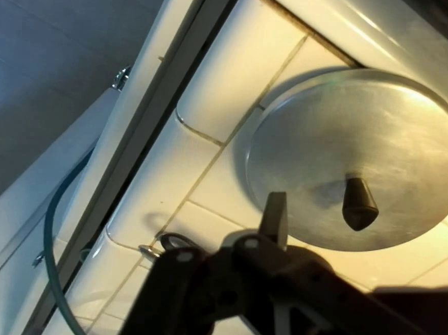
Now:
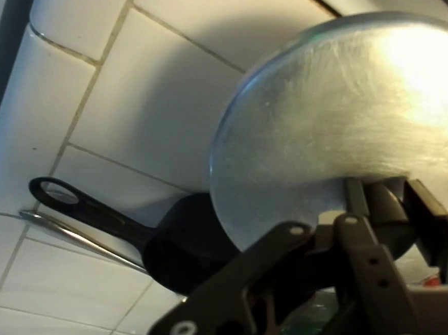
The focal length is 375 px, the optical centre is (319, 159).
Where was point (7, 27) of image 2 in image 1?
[148, 101]
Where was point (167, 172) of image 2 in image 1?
hidden
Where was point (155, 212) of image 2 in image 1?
hidden
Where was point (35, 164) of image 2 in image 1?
[159, 213]
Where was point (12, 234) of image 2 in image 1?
[129, 262]
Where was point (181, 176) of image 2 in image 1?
hidden
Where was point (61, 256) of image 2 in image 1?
hidden
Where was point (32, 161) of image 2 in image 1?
[157, 210]
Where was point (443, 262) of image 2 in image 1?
on the gripper
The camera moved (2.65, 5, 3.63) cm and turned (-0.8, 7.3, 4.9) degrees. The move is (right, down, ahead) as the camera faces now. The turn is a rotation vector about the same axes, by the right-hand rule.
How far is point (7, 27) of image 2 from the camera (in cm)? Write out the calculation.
Same point in image 1: (148, 101)
Lens distortion: small
Without the rotation = (148, 101) rotated by (0.8, -7.3, -4.9) degrees = (81, 109)
Disparity in y = 109 - 27 = 82 px
Pixels from centre = 109 - 159 = -50 px
Depth = (focal length * move down - pixels from centre * move ahead) / disparity = (375 * 5 - (-50) * 3.63) / 82 = (1875 - (-181.5)) / 82 = 2056.5 / 82 = 25.1 cm
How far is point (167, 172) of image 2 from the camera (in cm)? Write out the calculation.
Same point in image 1: hidden, so can't triangulate
Depth: about 27.7 cm
